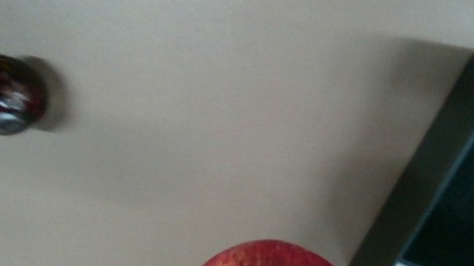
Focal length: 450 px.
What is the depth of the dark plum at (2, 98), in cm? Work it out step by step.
True size ~ 6.0 cm
Opposite edges: (2, 55), (2, 134)
Size in pixels = 134 - 55 = 79 px
Depth = focal length * true size / size in pixels = 450 * 6.0 / 79 = 34.2 cm
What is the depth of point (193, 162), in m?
0.39
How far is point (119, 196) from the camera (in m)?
0.41
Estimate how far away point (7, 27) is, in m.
0.36
